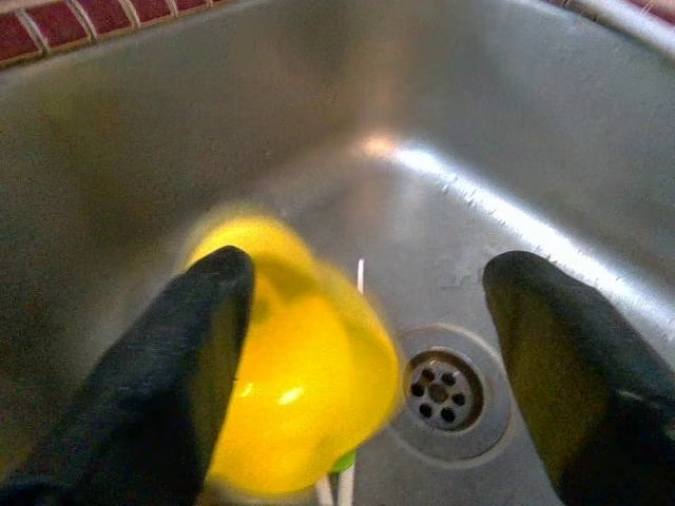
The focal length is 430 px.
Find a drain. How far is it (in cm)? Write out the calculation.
Pixel: (446, 389)
Opposite edges: (444, 351), (444, 430)
Apparent size = 430 - 351 = 79 px
True size ≈ 4.8 cm
Distance from the camera = focal length * true size / apparent size = 430 * 4.8 / 79 = 26.1 cm
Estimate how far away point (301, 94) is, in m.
0.28
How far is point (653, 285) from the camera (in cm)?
27.2
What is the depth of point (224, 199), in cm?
28.4
